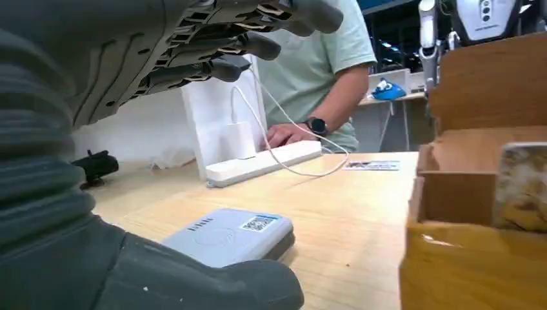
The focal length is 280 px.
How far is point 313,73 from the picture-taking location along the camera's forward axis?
710mm

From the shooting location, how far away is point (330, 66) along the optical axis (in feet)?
2.347

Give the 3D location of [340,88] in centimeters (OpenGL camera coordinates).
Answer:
(14.9, 17.6, -68.6)

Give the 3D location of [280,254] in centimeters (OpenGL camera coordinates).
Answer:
(0.0, -6.8, -20.1)

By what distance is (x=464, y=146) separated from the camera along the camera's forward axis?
17.8cm

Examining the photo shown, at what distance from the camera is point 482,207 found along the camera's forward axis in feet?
0.355

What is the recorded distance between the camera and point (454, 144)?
18.2 centimetres

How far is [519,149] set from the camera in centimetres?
6.7

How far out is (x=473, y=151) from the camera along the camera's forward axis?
0.170 m

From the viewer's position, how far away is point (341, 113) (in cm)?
68.3

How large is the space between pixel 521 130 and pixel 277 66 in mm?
612

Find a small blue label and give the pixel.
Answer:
(259, 223)

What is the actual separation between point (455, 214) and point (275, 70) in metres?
0.670

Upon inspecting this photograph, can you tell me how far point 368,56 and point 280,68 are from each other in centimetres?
22.1
